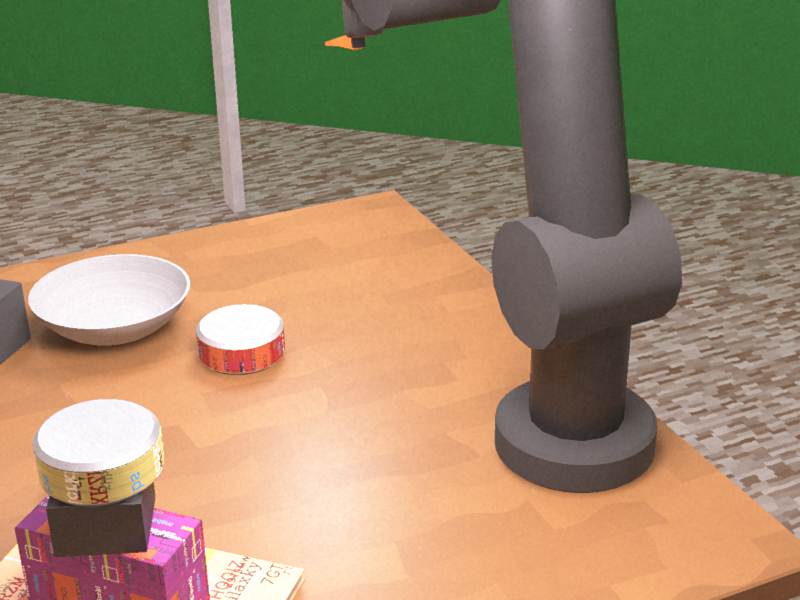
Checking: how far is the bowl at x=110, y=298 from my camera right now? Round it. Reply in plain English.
Maybe 1.4 meters.

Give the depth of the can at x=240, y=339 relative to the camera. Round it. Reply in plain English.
Maybe 1.3 meters.

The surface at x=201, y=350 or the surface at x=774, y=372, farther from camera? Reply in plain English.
My answer is the surface at x=774, y=372.

